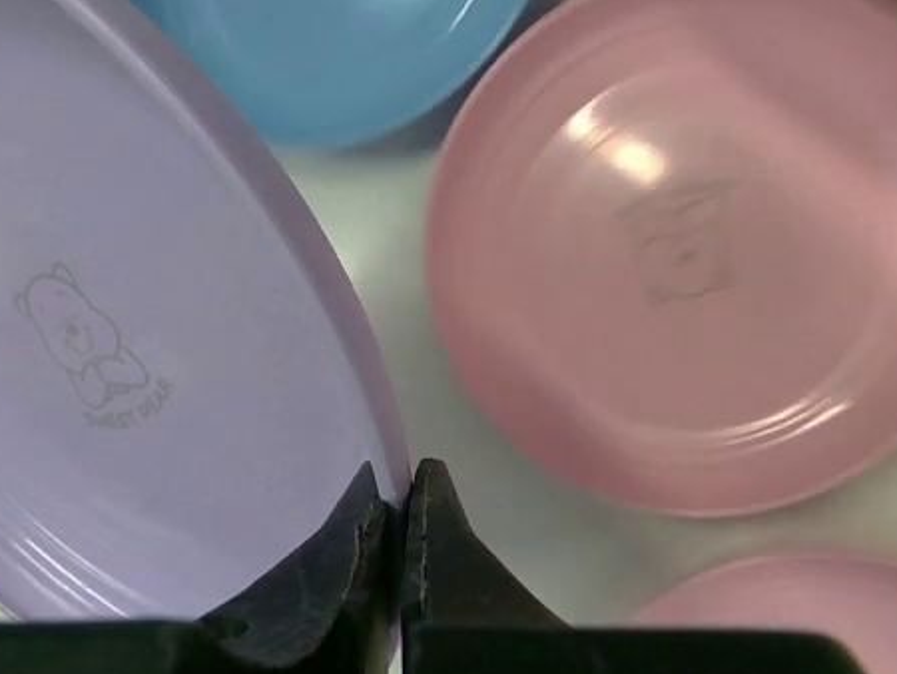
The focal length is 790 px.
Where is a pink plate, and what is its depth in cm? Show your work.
Position in the image: (724, 200)
Opposite edges: (553, 14), (877, 458)
Span in the image = √((877 - 553)² + (458 - 14)²) = 550 px
Actual span ≈ 21.7 cm
Depth = focal length × actual span / span in the image = 790 × 21.7 / 550 = 31.2 cm
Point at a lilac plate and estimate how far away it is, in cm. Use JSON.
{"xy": [72, 322], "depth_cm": 17.7}
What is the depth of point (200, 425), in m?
0.177
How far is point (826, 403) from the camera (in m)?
0.300
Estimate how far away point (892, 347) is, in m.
0.291
